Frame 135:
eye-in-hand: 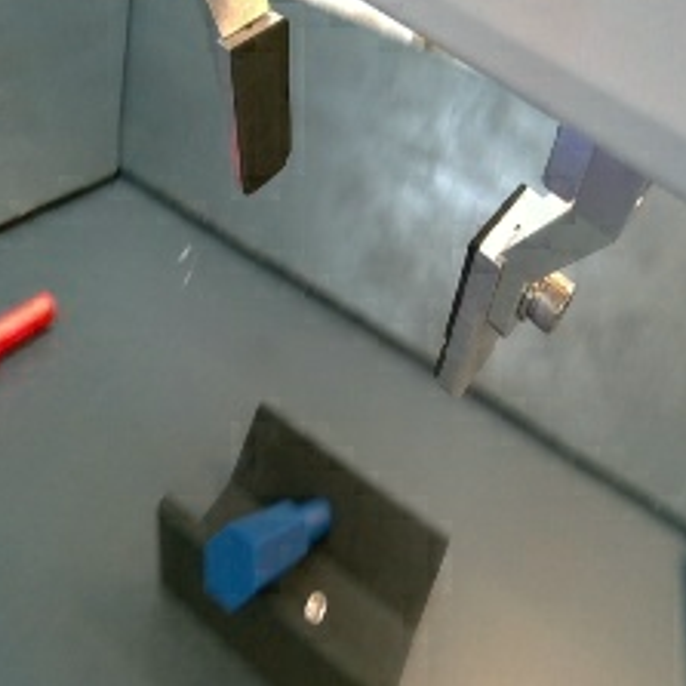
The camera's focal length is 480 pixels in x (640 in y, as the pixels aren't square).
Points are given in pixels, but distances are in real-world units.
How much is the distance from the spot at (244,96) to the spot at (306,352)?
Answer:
0.244 m
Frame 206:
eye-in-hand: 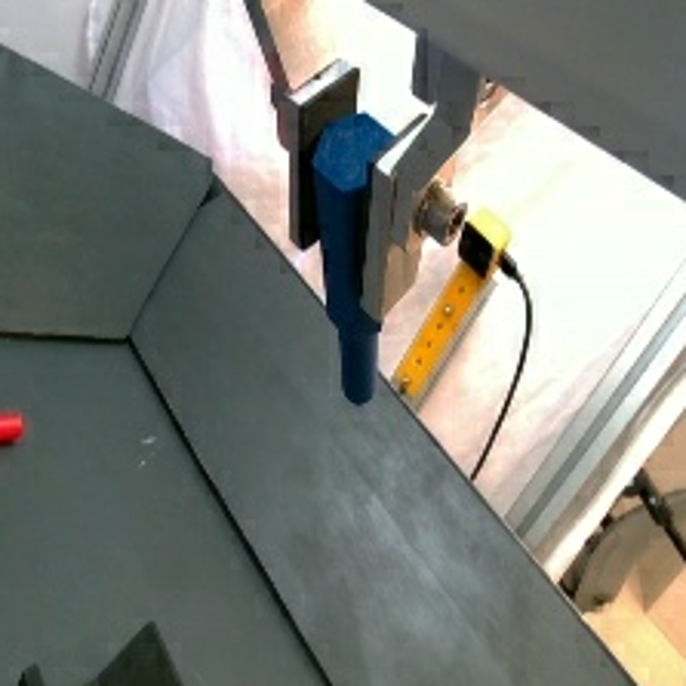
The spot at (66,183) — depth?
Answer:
0.485 m
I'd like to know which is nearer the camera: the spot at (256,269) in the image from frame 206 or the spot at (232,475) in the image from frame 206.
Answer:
the spot at (232,475) in the image from frame 206
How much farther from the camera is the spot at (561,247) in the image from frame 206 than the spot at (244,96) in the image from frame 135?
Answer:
0.445 m
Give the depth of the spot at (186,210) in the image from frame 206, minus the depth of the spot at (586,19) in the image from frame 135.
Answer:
0.565 m
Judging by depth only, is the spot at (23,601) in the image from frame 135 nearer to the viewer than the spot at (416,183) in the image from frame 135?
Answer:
yes
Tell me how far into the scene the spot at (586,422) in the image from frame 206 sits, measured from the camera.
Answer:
0.519 m
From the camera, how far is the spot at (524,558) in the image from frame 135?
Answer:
0.301 m
